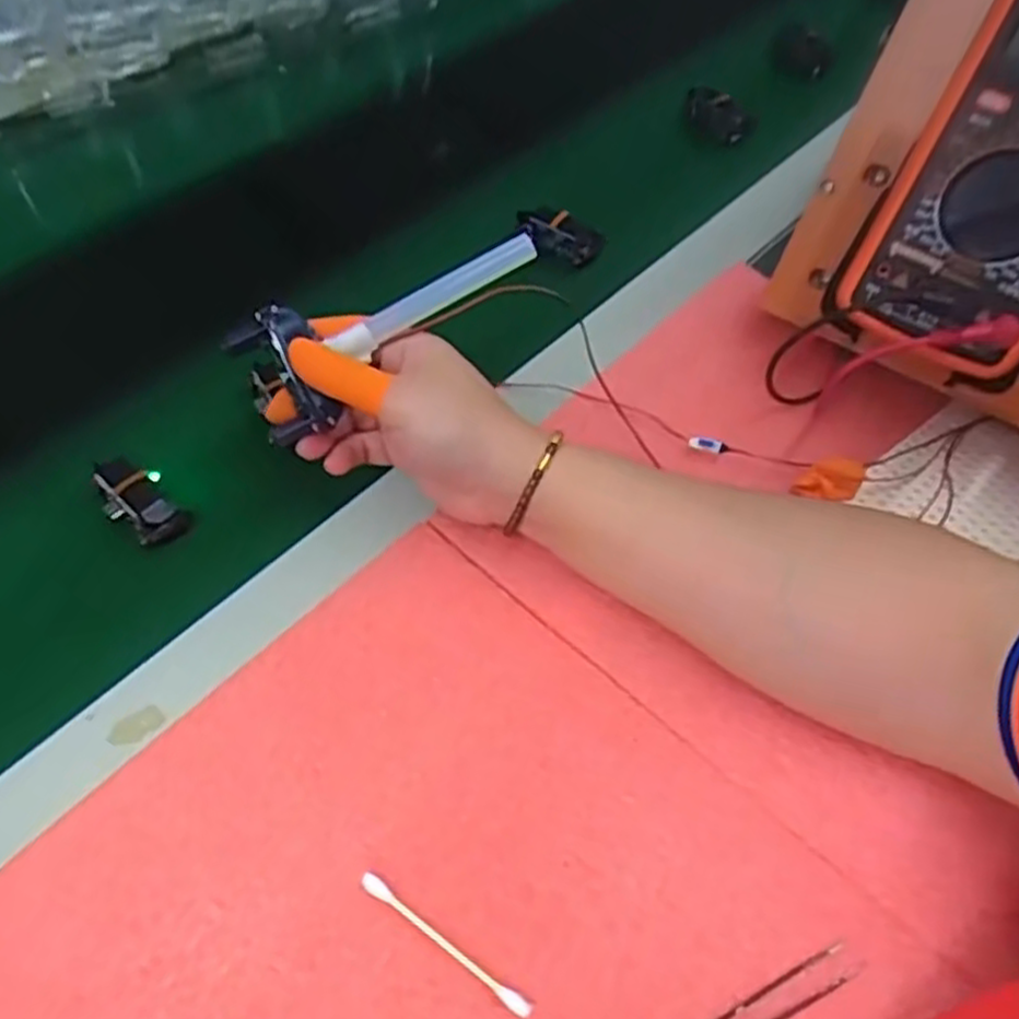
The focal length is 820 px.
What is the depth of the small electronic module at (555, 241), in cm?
51.9
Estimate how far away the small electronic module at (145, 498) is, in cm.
39.0
